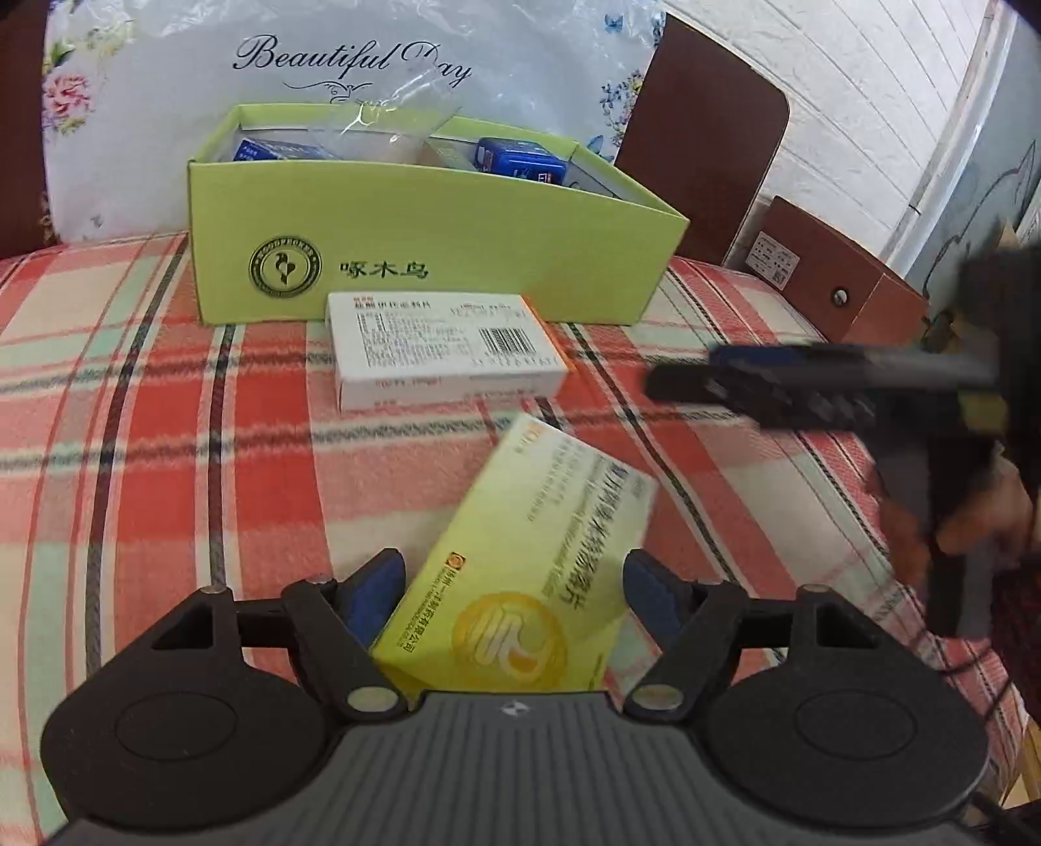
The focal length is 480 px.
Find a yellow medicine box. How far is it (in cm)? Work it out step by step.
Position in the image: (521, 580)
Edge pixels: (438, 539), (619, 632)
Apparent span = √((619 - 438)² + (632 - 539)²) = 203 px
Actual span ≈ 6.3 cm
Depth = focal length × actual span / apparent span = 480 × 6.3 / 203 = 14.9 cm
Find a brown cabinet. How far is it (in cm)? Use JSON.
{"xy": [840, 274], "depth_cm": 43.9}
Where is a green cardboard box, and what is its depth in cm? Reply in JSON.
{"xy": [423, 261], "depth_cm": 23.1}
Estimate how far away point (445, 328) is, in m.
0.229
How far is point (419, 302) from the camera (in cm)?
23.8
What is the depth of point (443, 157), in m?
0.296
